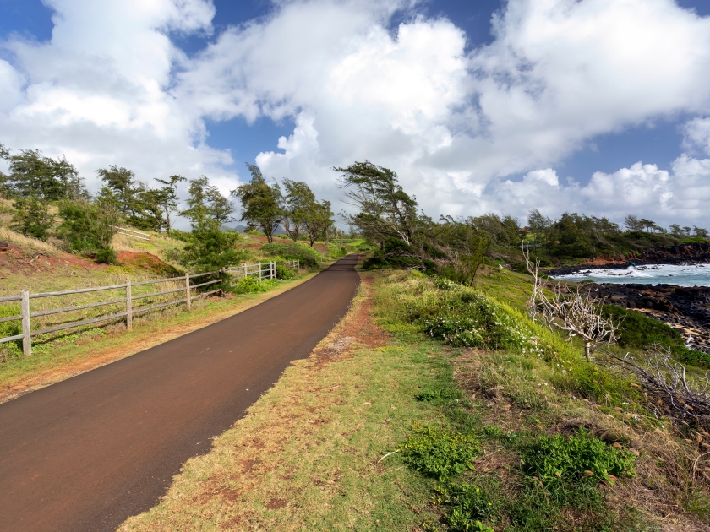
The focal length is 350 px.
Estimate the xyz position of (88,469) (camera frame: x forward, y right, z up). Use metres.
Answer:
(3.57, -2.75, -2.09)

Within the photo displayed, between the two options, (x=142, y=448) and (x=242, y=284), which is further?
(x=242, y=284)

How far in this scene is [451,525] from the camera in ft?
8.84

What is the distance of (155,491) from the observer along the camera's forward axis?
128 inches

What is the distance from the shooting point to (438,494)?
3084mm

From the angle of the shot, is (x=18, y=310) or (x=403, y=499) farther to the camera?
(x=18, y=310)

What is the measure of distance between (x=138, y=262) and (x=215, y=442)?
2120cm

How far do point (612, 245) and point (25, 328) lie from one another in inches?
3322

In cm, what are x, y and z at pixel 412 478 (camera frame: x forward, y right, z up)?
(330, 54, -202)

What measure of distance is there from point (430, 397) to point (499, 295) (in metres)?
16.5

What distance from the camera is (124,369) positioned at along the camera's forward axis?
656 centimetres

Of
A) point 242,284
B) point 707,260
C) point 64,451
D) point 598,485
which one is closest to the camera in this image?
point 598,485

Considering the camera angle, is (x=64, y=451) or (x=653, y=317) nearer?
(x=64, y=451)

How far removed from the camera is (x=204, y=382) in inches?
233

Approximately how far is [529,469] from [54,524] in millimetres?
4098

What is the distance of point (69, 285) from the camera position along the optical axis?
45.8 ft

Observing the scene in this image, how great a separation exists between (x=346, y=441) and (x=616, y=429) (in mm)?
2804

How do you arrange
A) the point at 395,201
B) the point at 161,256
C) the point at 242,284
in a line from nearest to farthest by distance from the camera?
the point at 242,284, the point at 161,256, the point at 395,201

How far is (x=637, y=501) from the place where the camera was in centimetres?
266

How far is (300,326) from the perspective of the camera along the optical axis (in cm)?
1021

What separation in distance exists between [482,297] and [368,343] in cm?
408

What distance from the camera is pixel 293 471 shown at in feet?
11.6

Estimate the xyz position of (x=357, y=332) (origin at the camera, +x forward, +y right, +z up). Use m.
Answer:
(9.48, 0.08, -1.81)
